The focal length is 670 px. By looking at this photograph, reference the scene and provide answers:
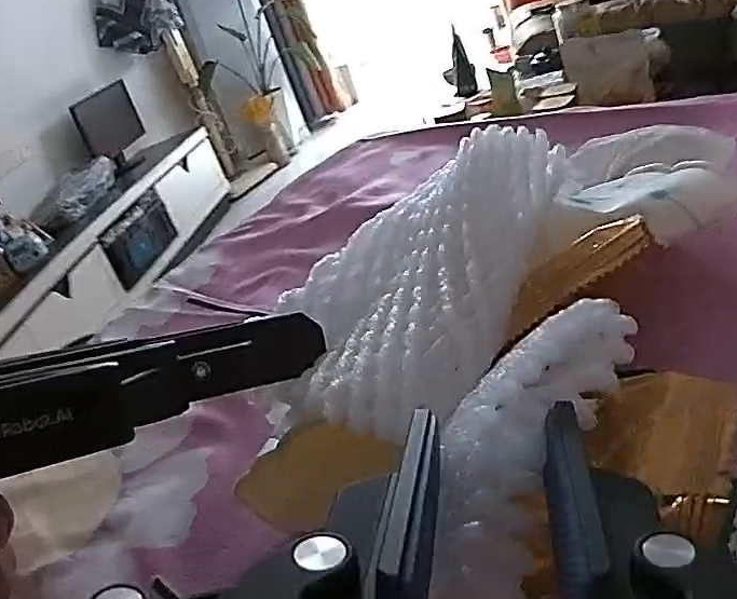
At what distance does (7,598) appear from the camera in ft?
0.54

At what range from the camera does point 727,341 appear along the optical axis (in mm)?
220

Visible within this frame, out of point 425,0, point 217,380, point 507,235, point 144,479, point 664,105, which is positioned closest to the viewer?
point 217,380

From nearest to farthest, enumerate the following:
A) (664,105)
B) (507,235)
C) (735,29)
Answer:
(507,235)
(664,105)
(735,29)

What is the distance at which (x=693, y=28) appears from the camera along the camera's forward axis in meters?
2.03

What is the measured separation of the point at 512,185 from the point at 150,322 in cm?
29.3

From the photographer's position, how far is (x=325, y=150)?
343.3cm

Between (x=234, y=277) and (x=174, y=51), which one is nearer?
(x=234, y=277)

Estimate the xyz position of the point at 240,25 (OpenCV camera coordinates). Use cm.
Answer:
(-73.1, -144.2, 330.2)

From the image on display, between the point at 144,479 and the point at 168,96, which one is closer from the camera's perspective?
the point at 144,479

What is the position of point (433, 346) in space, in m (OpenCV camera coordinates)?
(0.016, 0.012, 0.170)

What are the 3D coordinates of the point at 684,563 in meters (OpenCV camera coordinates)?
(0.037, 0.033, 0.069)

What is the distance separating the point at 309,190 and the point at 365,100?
3.65 metres

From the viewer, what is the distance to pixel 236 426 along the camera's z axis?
0.29 m

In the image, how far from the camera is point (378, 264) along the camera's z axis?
0.20 m

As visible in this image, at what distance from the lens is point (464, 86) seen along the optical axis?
1.71m

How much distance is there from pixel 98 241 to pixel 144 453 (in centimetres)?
213.7

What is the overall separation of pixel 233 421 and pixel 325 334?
0.12 m

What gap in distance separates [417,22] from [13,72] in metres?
2.48

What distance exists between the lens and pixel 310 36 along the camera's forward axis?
11.920ft

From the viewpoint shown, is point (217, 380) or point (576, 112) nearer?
point (217, 380)

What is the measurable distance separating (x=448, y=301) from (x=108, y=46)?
10.853ft

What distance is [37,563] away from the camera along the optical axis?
0.25 metres
